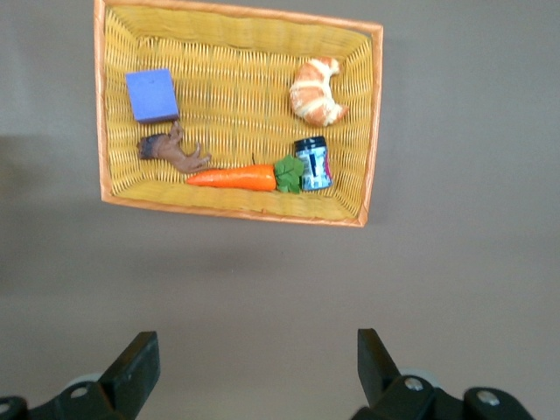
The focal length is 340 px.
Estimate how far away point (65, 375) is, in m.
0.58
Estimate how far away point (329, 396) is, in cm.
60.0
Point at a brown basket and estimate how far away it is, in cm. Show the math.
Pixel: (232, 57)
Endpoints: (96, 99), (378, 125)
Apparent span = sqrt((378 - 96)**2 + (125 - 99)**2) = 283 px
True span ~ 39.5 cm
Distance from the camera = focal length * true span / apparent span = 340 * 39.5 / 283 = 47.5 cm
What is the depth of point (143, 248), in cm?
55.5
